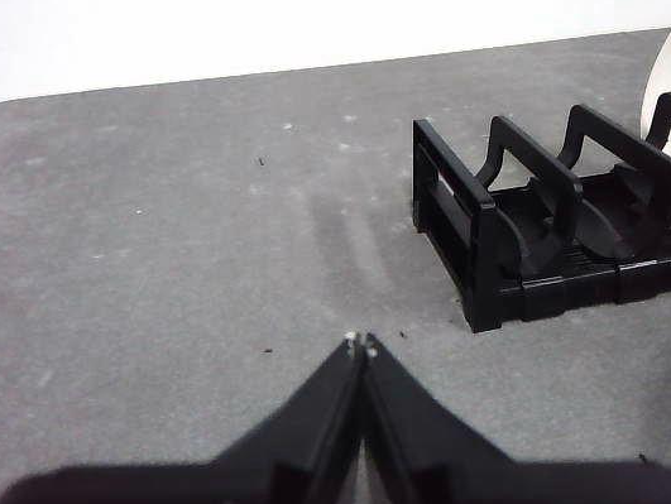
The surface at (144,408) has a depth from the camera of 28 centimetres.
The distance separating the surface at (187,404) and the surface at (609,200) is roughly 31 centimetres.
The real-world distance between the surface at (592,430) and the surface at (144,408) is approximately 21 centimetres.
